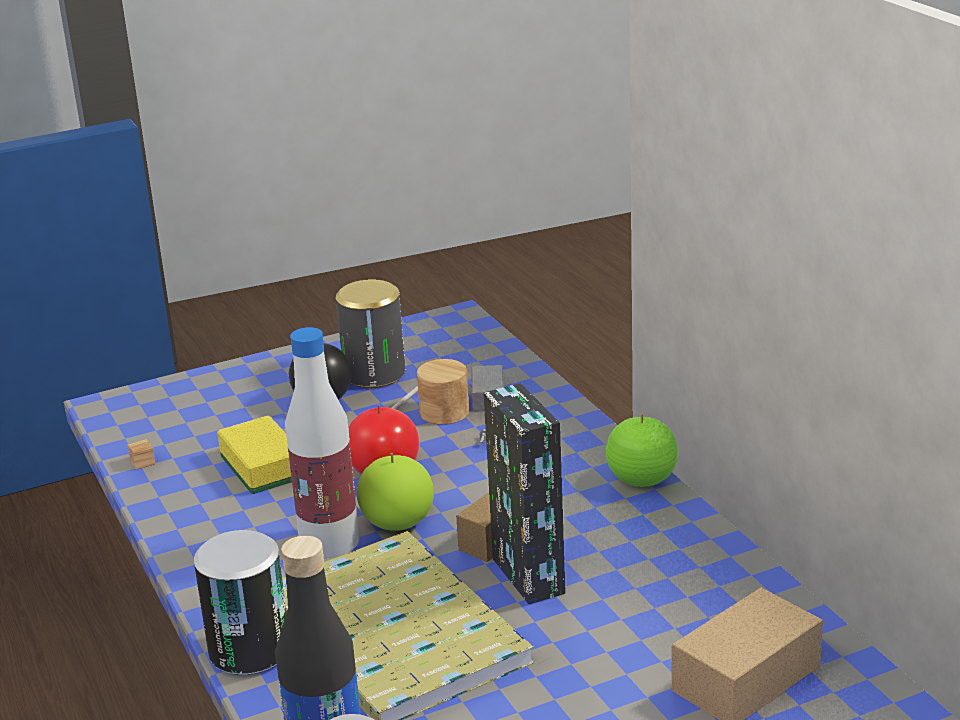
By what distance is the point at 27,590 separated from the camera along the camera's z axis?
2.912 metres

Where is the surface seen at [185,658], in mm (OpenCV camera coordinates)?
(-492, 498, 2713)

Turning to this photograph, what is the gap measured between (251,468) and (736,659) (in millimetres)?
587

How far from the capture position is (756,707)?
4.468 feet

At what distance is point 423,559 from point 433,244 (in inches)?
104.47

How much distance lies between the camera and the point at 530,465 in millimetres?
1447

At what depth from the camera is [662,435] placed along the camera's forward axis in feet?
5.434

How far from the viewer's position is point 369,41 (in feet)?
12.712

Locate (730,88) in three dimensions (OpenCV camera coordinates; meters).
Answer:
(0.290, -0.314, 1.882)

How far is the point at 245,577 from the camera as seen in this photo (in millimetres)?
1392

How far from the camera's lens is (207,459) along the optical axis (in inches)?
70.13

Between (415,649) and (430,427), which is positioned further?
(430,427)

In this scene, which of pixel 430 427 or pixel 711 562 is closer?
pixel 711 562

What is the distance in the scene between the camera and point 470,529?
1.574 meters

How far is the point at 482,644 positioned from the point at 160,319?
6.224ft

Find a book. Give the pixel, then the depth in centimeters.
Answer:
[416, 629], 145.9 centimeters

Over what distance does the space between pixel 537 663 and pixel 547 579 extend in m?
0.098

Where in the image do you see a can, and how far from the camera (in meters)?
(371, 332), 1.871 meters

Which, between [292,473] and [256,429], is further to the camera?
[256,429]
